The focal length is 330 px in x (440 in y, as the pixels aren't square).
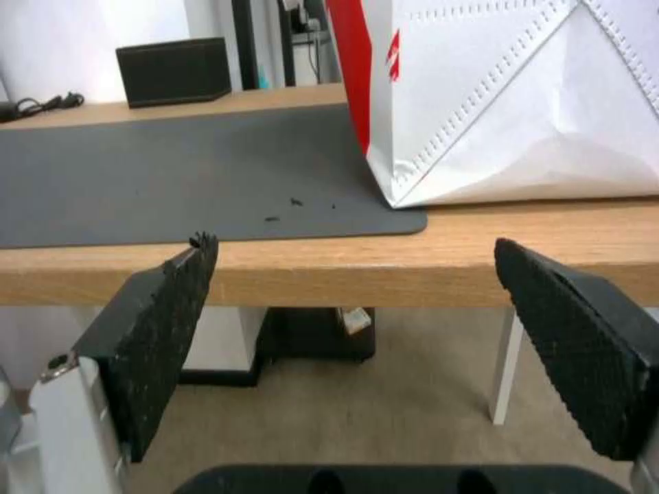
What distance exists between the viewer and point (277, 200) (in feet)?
0.966

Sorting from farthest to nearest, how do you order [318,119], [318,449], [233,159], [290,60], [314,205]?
1. [290,60]
2. [318,449]
3. [318,119]
4. [233,159]
5. [314,205]

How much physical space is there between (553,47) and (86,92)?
1080mm

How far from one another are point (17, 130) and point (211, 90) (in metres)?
0.376

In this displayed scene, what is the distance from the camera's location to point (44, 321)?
118.5cm

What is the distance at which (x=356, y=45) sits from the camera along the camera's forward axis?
247mm

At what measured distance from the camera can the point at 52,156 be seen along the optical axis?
0.487 m

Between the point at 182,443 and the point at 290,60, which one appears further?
the point at 290,60

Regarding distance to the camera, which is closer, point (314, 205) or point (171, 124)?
point (314, 205)

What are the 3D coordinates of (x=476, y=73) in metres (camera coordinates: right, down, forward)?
(0.095, -0.084, 0.215)

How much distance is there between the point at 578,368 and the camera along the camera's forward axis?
0.085 metres

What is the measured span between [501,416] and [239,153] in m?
1.054

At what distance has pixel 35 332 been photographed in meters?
1.209

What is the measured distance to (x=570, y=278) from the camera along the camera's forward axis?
9.3 centimetres

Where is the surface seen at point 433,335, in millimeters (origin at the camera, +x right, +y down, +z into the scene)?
(417, 276, 1353)

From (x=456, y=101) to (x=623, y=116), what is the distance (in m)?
0.106

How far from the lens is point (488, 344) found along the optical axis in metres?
1.307

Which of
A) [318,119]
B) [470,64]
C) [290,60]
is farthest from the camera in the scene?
[290,60]

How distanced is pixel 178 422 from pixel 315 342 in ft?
1.714

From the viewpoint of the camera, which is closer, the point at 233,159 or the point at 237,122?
the point at 233,159

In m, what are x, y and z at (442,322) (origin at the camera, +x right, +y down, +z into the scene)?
(0.472, 0.247, 1.406)

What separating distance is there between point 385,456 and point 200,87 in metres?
0.909

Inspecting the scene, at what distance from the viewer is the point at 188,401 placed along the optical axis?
1.199 meters
